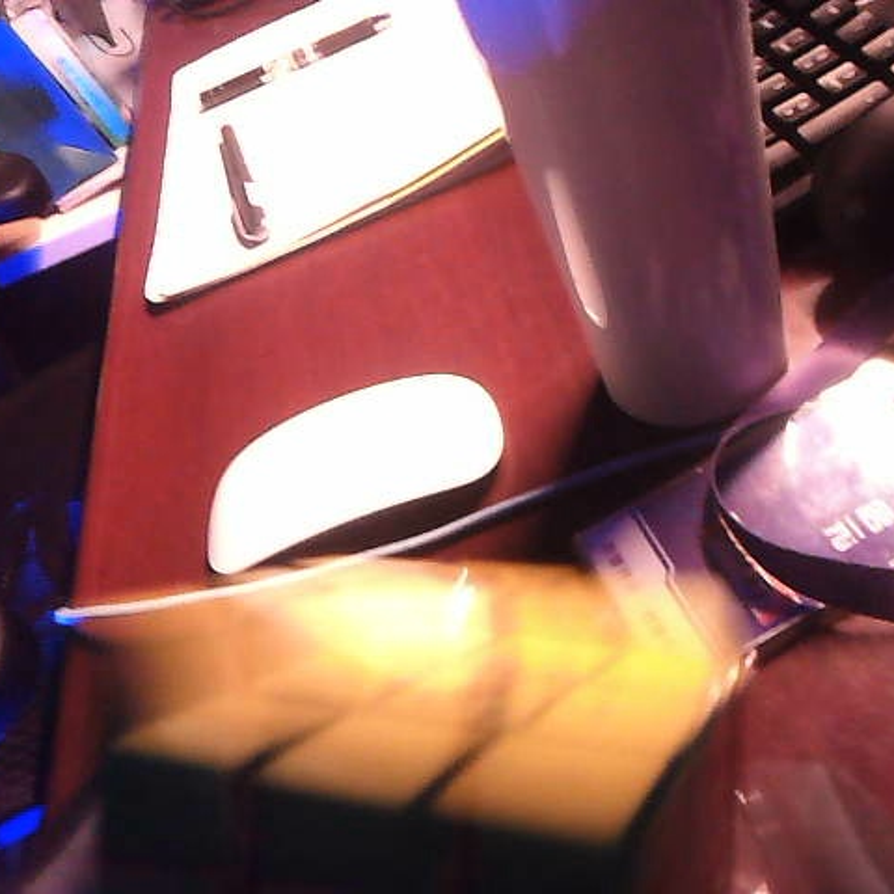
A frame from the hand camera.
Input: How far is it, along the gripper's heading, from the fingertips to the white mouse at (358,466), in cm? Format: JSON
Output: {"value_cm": 18.8}
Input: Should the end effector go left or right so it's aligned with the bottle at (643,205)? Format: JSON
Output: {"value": "right"}
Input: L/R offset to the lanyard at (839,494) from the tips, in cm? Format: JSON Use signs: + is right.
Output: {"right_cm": 8.8}
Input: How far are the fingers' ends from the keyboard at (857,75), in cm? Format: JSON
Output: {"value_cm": 30.5}
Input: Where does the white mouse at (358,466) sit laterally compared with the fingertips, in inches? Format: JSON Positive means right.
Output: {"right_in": -2.5}
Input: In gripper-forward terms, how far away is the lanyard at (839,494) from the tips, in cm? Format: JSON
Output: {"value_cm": 13.9}
